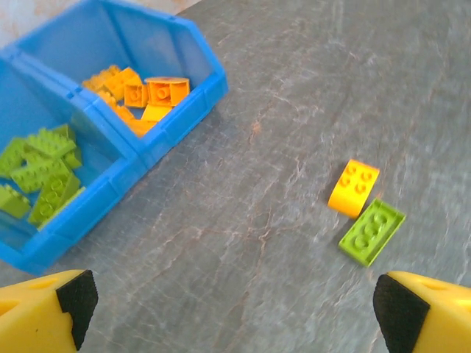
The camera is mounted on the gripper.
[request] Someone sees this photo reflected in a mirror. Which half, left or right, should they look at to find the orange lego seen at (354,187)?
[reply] left
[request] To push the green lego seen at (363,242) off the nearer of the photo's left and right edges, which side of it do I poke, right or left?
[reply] left
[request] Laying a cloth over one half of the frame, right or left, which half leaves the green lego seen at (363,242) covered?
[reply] right
